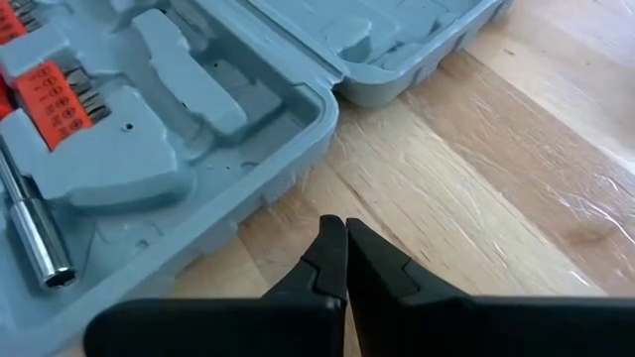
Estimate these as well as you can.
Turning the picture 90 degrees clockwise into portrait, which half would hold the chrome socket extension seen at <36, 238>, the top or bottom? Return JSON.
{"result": "top"}
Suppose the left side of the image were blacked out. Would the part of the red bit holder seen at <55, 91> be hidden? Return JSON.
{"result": "yes"}
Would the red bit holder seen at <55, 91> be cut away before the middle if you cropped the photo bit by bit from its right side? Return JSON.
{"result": "no"}
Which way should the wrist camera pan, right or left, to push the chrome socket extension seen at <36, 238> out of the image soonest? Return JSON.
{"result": "right"}
